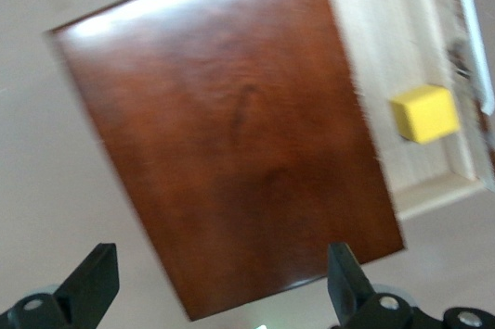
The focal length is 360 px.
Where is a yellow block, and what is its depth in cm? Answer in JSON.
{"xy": [423, 111], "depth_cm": 40.3}
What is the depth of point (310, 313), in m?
0.648
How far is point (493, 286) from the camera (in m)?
0.637
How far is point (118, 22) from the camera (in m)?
0.328
